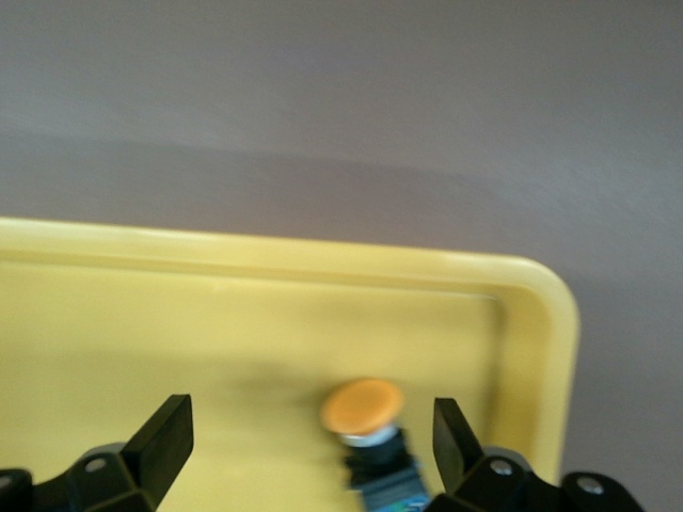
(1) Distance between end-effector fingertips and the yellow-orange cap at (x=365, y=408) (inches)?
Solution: About 1.8 in.
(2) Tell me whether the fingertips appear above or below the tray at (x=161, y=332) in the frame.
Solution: In the frame, the fingertips are below the tray at (x=161, y=332).
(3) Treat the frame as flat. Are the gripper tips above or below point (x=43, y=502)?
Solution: The gripper tips appear above point (x=43, y=502) in the frame.
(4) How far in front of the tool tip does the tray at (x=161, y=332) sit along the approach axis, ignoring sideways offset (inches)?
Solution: Estimated 2.1 in.
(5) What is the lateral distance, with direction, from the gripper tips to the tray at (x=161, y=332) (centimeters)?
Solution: Best guess: 8.3 cm left.
